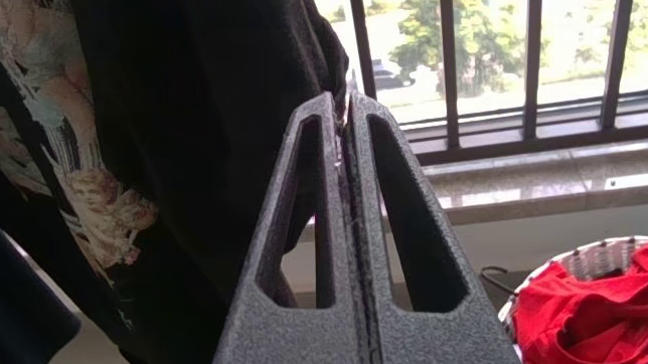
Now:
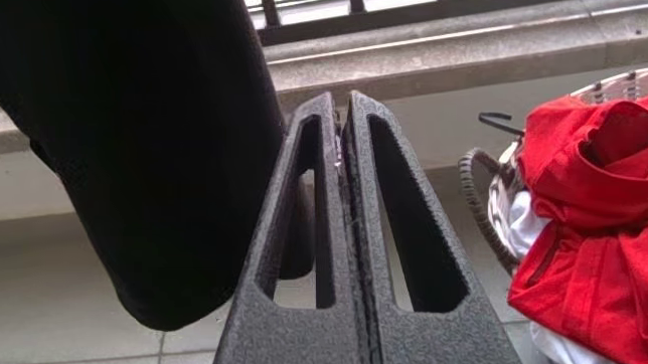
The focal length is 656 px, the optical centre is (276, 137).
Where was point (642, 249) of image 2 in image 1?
out of view
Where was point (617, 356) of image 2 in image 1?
out of view
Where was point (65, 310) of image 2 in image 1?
out of view
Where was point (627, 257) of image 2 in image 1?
out of view
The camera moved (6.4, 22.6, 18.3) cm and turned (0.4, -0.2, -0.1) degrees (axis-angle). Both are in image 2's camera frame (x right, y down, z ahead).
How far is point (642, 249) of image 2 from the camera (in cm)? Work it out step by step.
Match in image 1: out of view, so can't triangulate
Estimated depth: about 52.1 cm
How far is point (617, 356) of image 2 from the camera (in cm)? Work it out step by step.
Match in image 1: out of view, so can't triangulate
Estimated depth: about 49.2 cm
